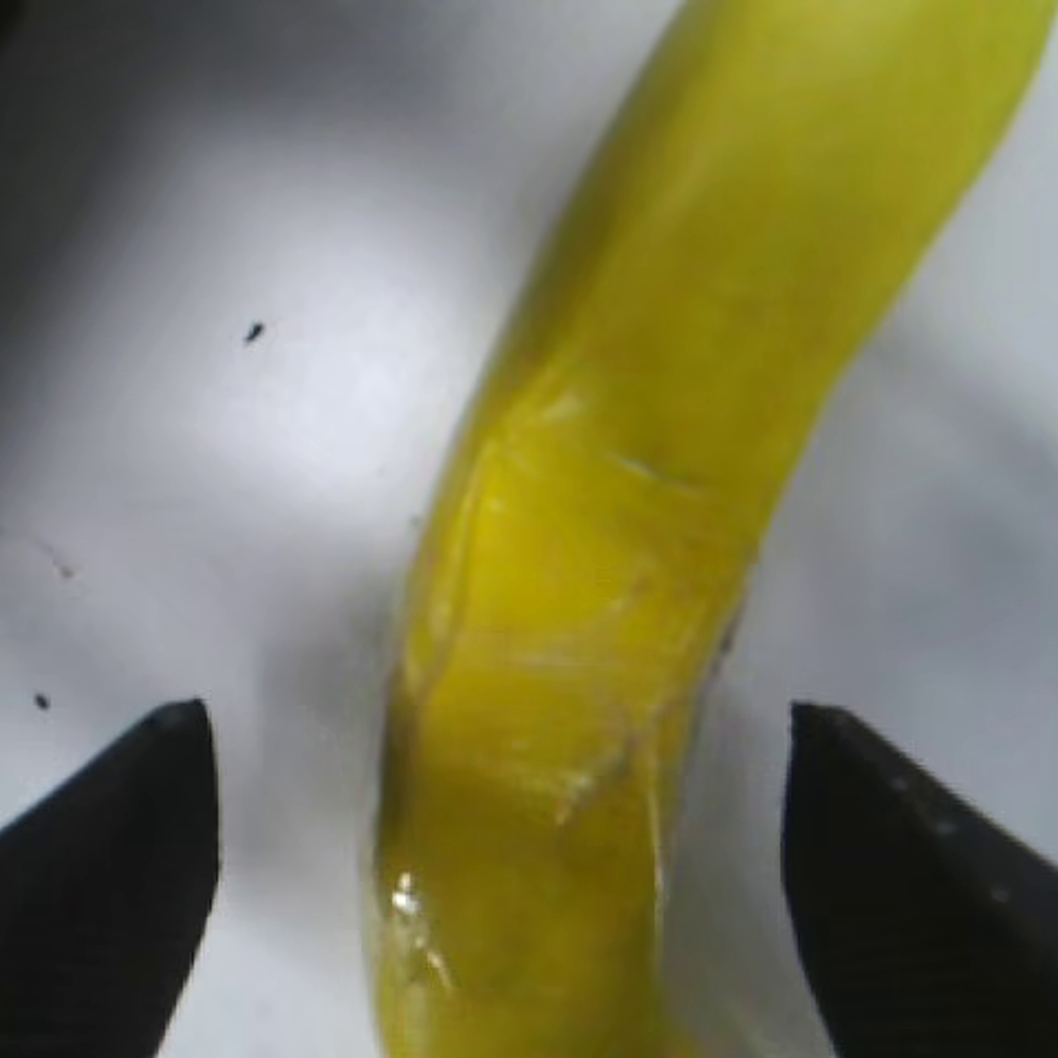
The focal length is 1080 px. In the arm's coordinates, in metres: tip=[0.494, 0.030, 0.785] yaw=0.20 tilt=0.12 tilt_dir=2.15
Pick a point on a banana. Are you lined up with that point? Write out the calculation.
Banana: at (796, 142)
Spot straight below the gripper: (502, 772)
Gap right in the image ~ 0.029 m
Gap up in the image ~ 0.069 m
Image right, in the arm's axes = (cos(yaw), sin(yaw)) = (cos(0.20), sin(0.20)) = (0.980, 0.199)
Image up, in the arm's axes = (-sin(yaw), cos(yaw)) = (-0.199, 0.980)
Move = gap right * image right + gap up * image up = 0.029 * (0.980, 0.199) + 0.069 * (-0.199, 0.980) = (0.015, 0.073) m
Target = tip + move = (0.494, 0.030) + (0.015, 0.073) = (0.509, 0.103) m
Distance to move = sqrt(0.015**2 + 0.073**2) = 0.075 m
Lined up (within 0.02 m)? 0.075 >= 0.02, so no
